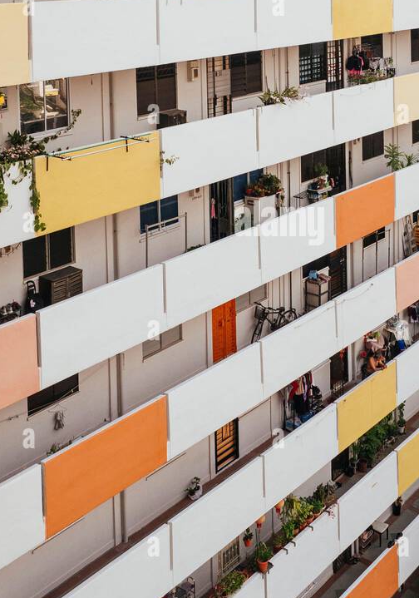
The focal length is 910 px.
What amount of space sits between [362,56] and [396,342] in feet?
22.2

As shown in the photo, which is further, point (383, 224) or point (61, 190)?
point (383, 224)

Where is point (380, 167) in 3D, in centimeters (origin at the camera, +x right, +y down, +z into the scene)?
(397, -305, 2092)

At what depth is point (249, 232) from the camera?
1596 cm

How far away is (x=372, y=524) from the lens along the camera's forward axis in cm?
2131

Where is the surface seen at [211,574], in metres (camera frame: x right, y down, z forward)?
(0.06, 5.28, 17.86)

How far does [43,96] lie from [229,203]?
15.3 feet

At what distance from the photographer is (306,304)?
19.4 m

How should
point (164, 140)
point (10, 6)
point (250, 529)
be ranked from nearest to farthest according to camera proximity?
1. point (10, 6)
2. point (164, 140)
3. point (250, 529)

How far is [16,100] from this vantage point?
523 inches

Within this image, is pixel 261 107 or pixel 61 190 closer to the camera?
pixel 61 190

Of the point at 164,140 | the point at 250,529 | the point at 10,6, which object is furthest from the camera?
the point at 250,529

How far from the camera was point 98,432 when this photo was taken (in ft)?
45.3

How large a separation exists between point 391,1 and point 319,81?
223 centimetres

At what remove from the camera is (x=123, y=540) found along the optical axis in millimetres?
15932

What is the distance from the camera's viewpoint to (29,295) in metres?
13.9

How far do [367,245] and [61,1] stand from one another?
10752 millimetres

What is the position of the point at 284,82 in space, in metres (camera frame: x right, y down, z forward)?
(1.50, -4.32, 18.06)

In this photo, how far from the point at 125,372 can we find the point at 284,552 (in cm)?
509

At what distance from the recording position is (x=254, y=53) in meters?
17.3

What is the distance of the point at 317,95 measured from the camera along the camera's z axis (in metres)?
17.3

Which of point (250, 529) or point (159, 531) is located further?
point (250, 529)

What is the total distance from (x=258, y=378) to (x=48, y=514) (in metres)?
4.87
